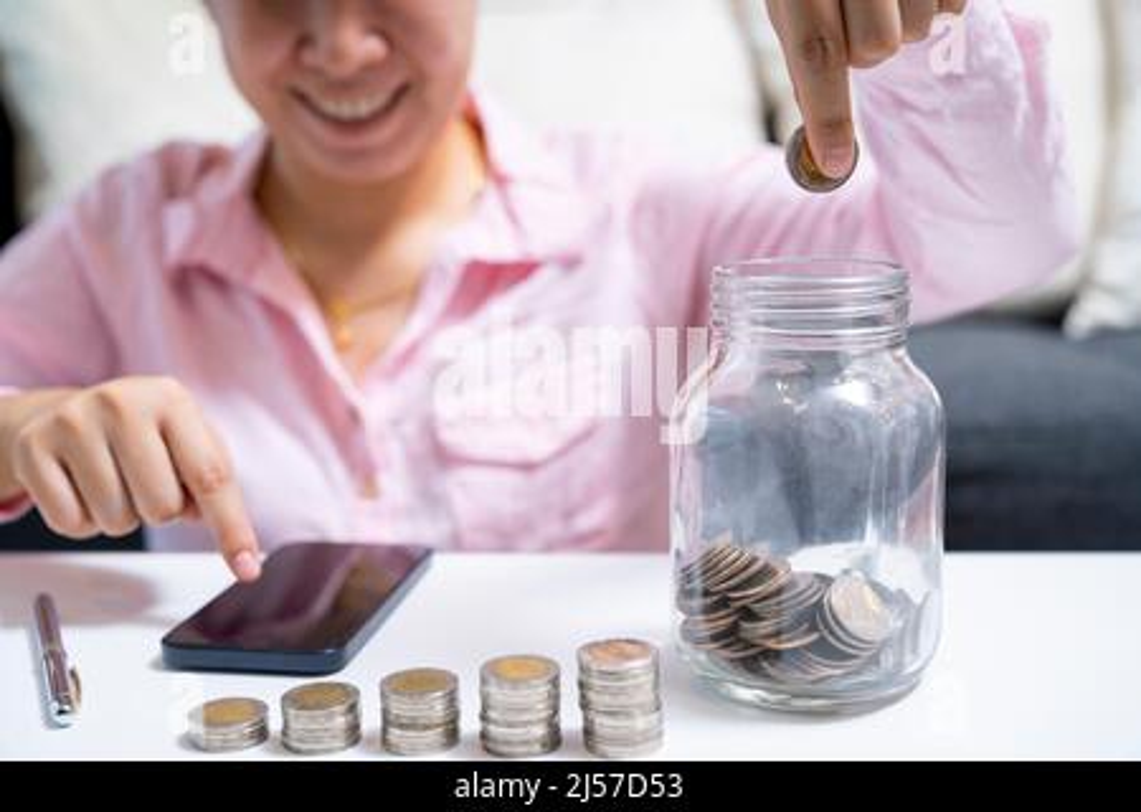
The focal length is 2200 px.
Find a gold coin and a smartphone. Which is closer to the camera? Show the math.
Gold coin: at (320, 696), depth: about 74.0 cm
Smartphone: at (300, 610), depth: about 84.3 cm
Depths: 74.0 < 84.3
Answer: gold coin
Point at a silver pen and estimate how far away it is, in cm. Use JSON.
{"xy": [57, 666], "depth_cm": 78.6}
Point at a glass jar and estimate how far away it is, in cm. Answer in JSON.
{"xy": [807, 488], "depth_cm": 81.6}
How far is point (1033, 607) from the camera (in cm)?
86.1
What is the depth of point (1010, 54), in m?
0.878
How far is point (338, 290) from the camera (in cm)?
112.5
